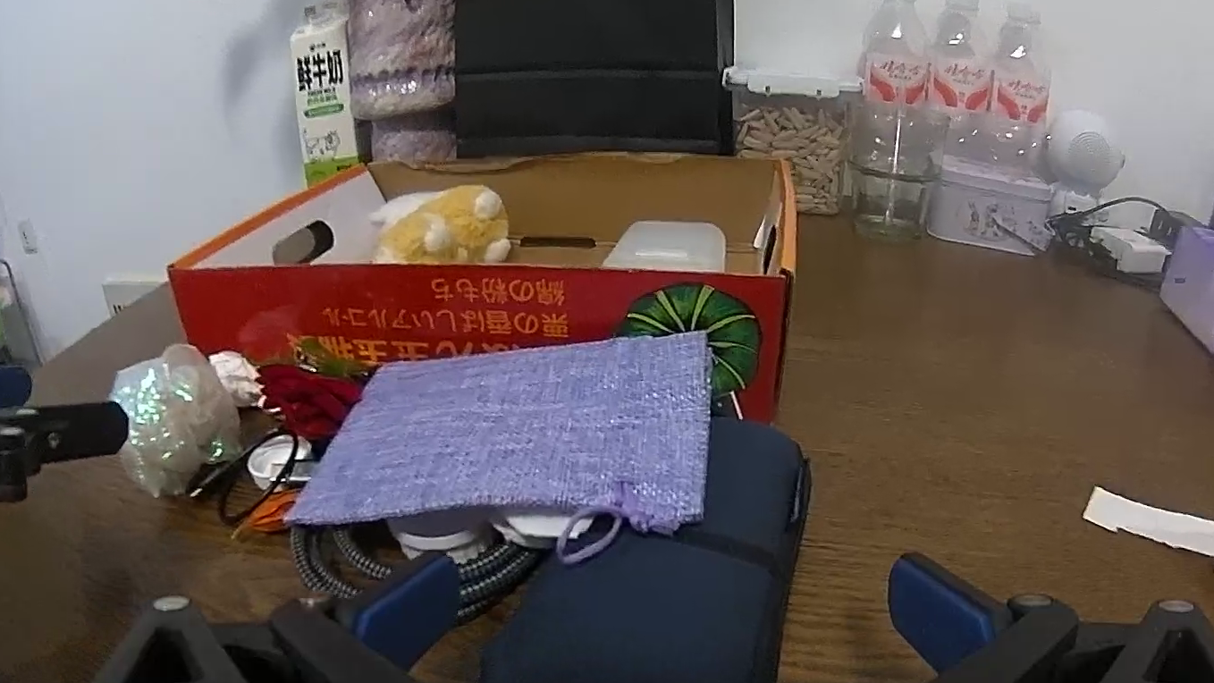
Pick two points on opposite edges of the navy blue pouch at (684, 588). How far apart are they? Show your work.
Actual size ≈ 6.8 cm
Edge pixels: (544, 563), (785, 607)
Apparent size = √((785 - 544)² + (607 - 563)²) = 245 px
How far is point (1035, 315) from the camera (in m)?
0.405
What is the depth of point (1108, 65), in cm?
51.4
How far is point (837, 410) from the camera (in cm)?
30.2
